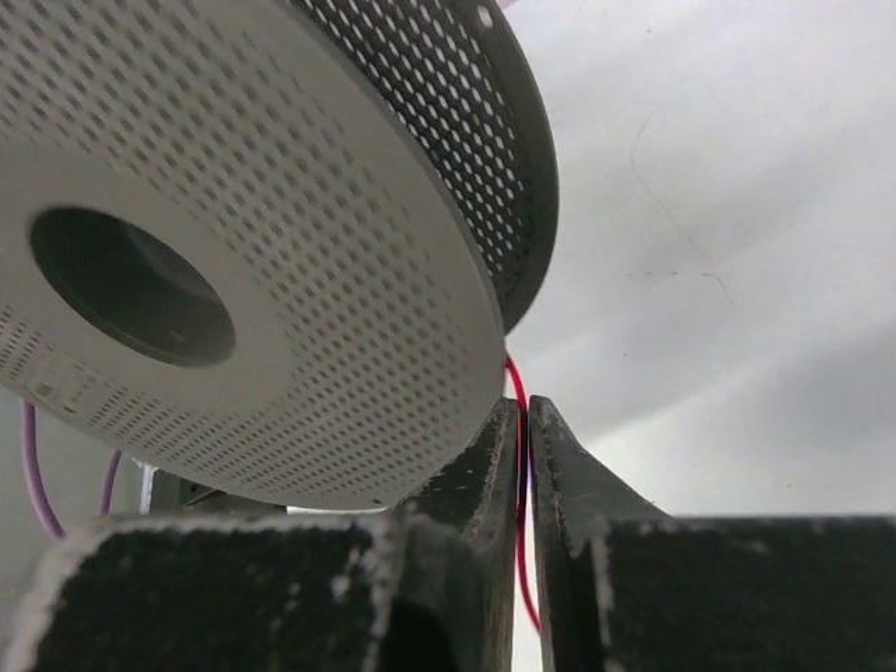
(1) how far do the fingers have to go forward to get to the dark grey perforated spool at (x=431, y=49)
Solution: The approach-axis offset between the TCP and the dark grey perforated spool at (x=431, y=49) is 6.9 cm.
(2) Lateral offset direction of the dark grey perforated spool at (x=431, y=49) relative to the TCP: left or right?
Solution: With respect to the fingers, the dark grey perforated spool at (x=431, y=49) is located on the left.
